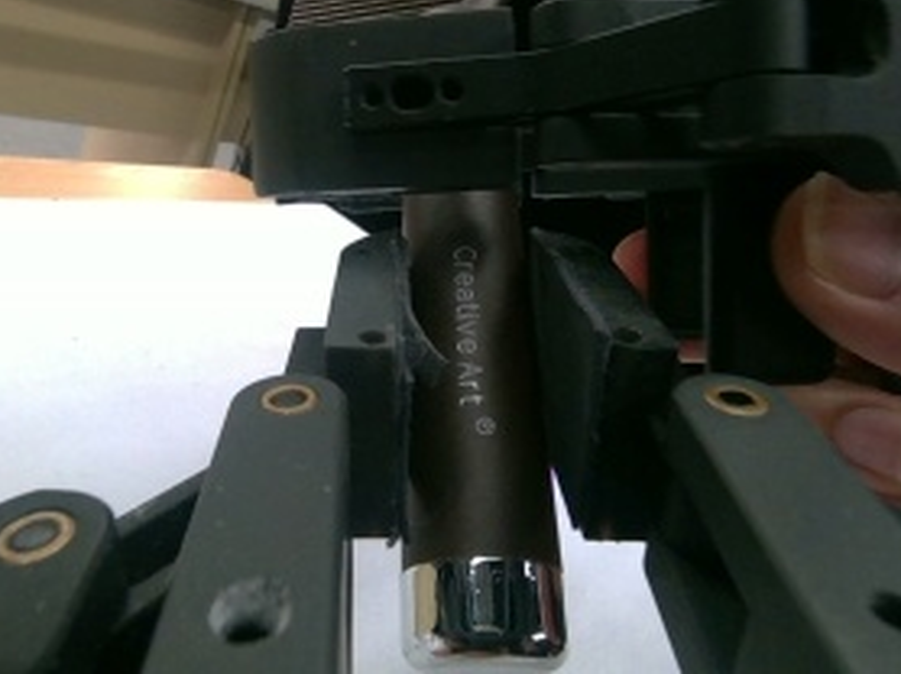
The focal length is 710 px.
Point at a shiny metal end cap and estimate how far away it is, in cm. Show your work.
Pixel: (484, 601)
Edge pixels: (403, 614), (562, 614)
Size in pixels = 562 - 403 = 159 px
Real size ≈ 1.8 cm
Distance from the camera = focal length × real size / size in pixels = 710 × 1.8 / 159 = 8.0 cm
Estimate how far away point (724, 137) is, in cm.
6.1
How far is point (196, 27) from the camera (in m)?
1.548
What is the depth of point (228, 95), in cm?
169.4
